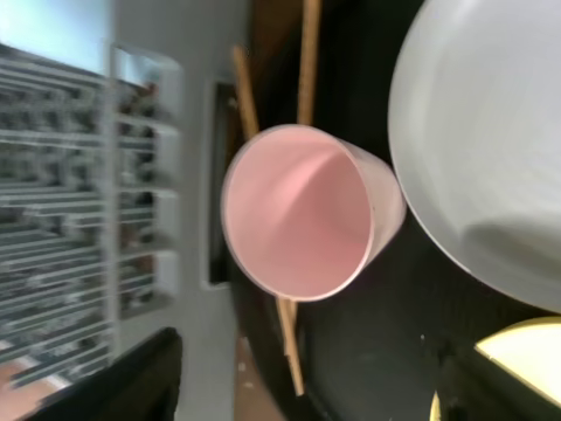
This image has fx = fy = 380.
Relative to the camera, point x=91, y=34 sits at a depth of 8.8in.
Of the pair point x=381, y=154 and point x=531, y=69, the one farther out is point x=381, y=154.
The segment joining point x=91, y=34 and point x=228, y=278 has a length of 6.9in.
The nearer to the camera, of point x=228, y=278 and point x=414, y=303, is point x=414, y=303.
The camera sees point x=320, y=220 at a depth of 8.7in.
